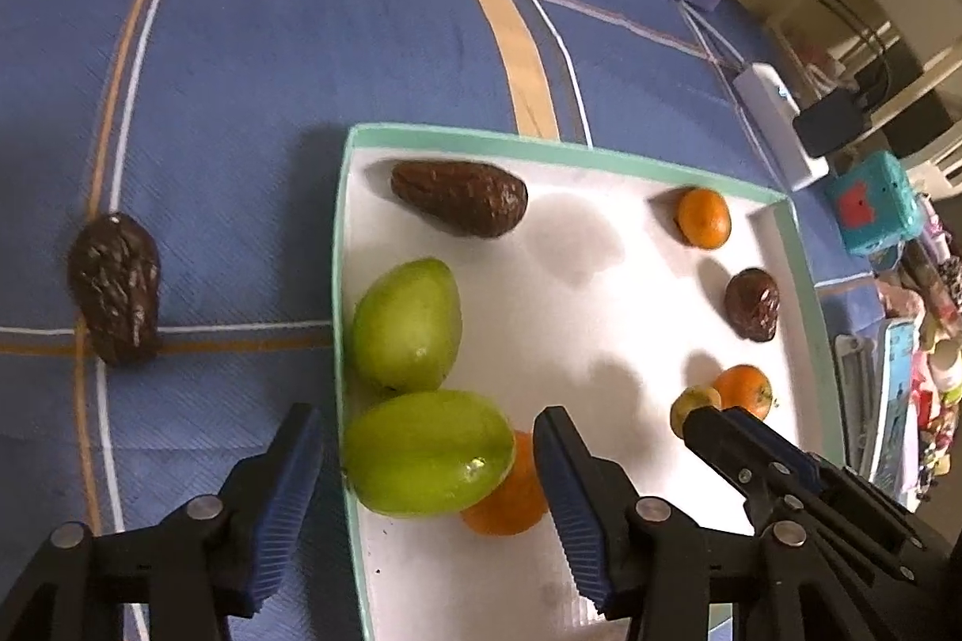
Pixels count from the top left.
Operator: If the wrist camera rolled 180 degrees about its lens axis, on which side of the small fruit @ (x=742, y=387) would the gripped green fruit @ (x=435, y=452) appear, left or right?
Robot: right
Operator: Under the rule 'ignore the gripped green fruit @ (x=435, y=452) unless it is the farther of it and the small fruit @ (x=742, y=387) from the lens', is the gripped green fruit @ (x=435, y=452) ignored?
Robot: yes
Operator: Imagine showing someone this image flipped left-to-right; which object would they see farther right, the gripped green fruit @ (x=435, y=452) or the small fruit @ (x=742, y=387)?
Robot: the gripped green fruit
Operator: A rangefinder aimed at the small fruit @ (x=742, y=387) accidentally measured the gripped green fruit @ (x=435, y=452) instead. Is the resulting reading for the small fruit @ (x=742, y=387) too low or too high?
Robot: too low
